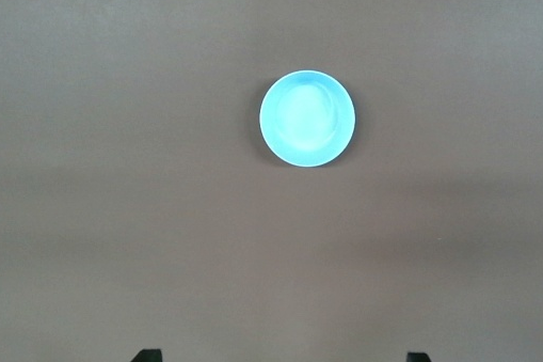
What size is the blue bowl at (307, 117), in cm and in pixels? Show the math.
Physical size ≈ 12.2 cm
Opposite edges: (307, 71), (307, 166)
Apparent size = 166 - 71 = 95 px
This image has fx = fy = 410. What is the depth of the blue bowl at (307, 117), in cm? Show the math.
Depth = focal length * physical size / apparent size = 410 * 12.2 / 95 = 52.7 cm
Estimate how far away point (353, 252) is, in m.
0.627
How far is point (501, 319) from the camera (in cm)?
67.6
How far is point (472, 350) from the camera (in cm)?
69.2
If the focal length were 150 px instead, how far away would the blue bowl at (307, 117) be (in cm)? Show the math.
Depth = focal length * physical size / apparent size = 150 * 12.2 / 95 = 19.3 cm
